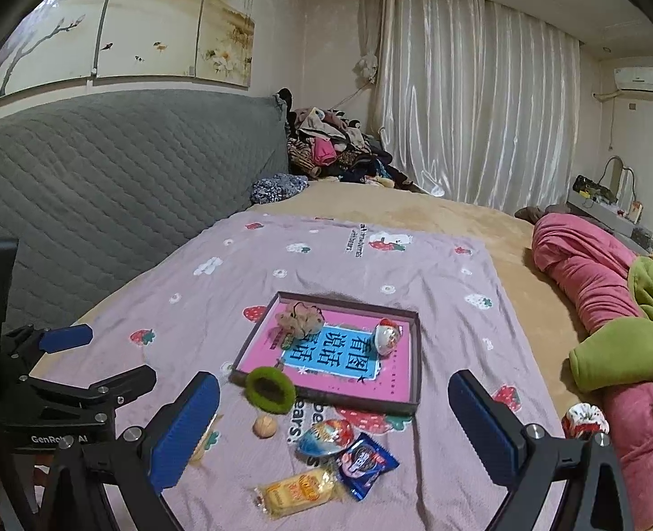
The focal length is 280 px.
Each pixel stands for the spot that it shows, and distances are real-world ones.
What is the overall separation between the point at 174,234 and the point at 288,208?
0.525 meters

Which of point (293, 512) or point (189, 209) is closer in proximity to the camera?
point (293, 512)

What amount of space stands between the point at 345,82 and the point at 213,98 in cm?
169.9

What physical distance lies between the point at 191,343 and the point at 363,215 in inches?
34.65

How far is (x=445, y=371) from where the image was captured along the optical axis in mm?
434

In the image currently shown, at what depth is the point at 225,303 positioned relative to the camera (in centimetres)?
59.4

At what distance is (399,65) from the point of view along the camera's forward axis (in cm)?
198.9

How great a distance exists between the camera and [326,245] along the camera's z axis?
2.785 ft

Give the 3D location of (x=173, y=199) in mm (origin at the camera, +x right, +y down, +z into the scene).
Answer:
(-541, -246, 857)

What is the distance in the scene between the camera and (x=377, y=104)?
2282mm

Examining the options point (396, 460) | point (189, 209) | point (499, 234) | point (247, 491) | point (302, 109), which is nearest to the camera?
point (247, 491)

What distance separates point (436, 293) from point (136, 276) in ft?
2.794

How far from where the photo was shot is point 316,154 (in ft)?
5.782

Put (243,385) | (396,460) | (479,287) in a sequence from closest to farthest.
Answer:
(396,460) → (243,385) → (479,287)

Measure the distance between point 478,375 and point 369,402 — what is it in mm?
218

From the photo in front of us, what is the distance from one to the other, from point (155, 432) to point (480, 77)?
295.2 cm

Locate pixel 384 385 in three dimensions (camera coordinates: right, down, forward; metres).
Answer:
(0.094, 0.194, 0.415)

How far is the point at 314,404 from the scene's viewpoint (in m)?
0.388

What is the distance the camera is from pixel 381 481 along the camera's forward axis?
0.261m

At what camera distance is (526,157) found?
6.845ft

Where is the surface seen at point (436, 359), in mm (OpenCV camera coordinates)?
(204, 170, 462)

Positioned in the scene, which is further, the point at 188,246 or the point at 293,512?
the point at 188,246
